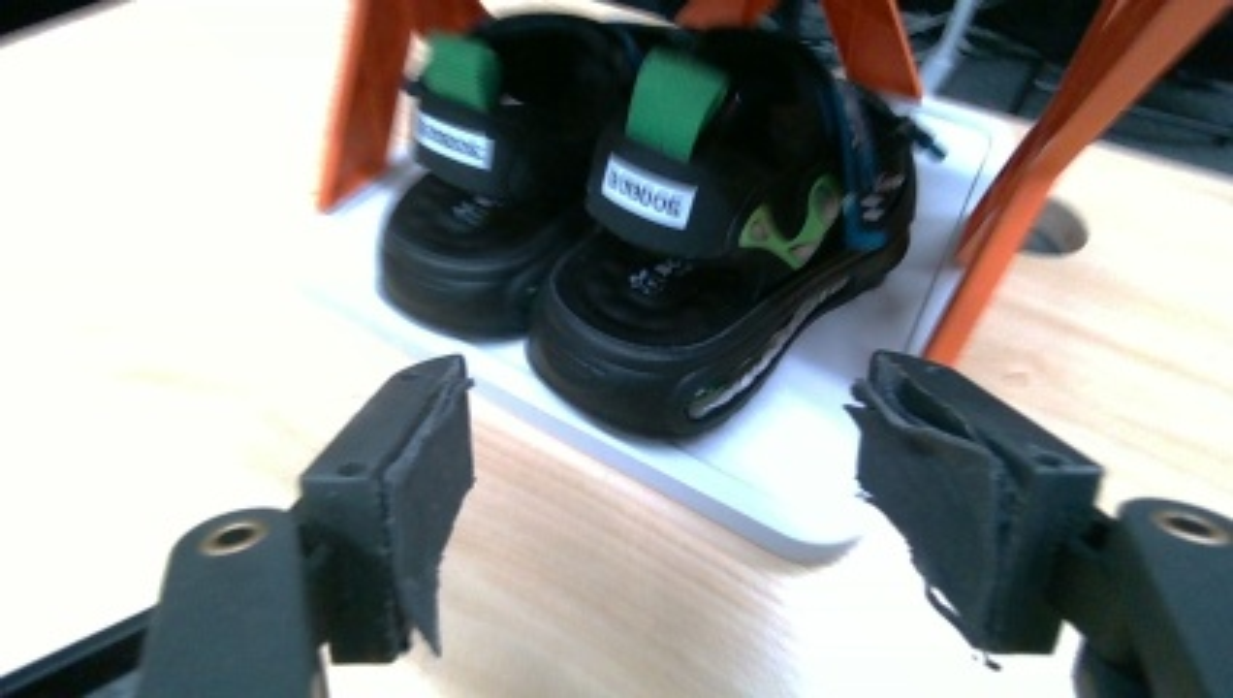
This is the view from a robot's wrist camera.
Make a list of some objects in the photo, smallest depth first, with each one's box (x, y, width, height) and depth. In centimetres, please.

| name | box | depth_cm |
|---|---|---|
| black sandal | [526, 29, 390, 407] | 15.5 |
| black sandal | [378, 15, 288, 322] | 19.0 |

